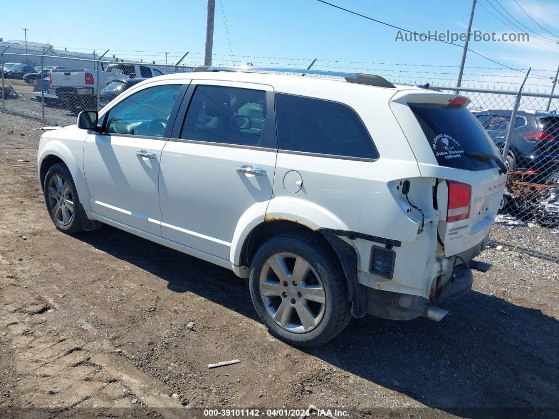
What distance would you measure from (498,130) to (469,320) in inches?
243

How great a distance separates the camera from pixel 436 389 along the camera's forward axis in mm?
3148

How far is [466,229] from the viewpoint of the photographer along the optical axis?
3.13m

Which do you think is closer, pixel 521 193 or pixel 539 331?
pixel 539 331

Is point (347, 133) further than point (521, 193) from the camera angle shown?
No

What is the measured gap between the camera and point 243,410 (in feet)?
9.15

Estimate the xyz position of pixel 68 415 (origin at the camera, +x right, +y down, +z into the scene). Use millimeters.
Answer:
(-1233, 1200, 2629)

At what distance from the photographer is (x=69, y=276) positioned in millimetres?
4359

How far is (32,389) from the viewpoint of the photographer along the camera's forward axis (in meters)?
2.81

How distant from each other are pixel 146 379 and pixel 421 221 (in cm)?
207

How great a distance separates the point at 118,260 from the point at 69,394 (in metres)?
2.15

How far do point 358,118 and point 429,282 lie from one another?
1.21 m

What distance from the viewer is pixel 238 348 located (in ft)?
11.2

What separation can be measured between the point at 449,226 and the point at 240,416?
5.83ft

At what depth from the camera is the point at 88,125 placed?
475 cm

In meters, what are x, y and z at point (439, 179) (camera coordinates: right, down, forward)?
(1.03, -0.19, 2.89)

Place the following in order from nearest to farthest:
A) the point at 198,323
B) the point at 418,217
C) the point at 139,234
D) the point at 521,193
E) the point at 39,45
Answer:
the point at 418,217
the point at 198,323
the point at 139,234
the point at 521,193
the point at 39,45

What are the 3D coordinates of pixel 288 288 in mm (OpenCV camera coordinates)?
(66, 595, 3422)

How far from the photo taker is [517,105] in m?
6.38

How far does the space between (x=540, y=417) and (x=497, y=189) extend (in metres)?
1.64

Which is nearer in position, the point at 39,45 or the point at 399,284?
the point at 399,284

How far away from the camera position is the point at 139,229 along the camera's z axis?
4492 millimetres

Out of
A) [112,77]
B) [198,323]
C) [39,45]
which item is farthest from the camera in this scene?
[39,45]
